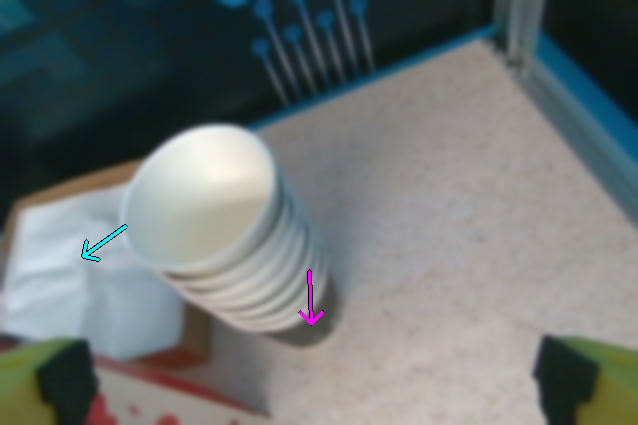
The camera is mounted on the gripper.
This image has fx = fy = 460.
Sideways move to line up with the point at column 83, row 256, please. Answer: In the left-right direction, the point at column 83, row 256 is displaced from the claw by 22.5 cm left.
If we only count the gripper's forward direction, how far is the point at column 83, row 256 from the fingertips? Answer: Looking down the gripper's axis, the fingertips are behind the point at column 83, row 256 by 30.7 cm.
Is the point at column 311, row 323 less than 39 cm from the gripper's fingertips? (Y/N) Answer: Y
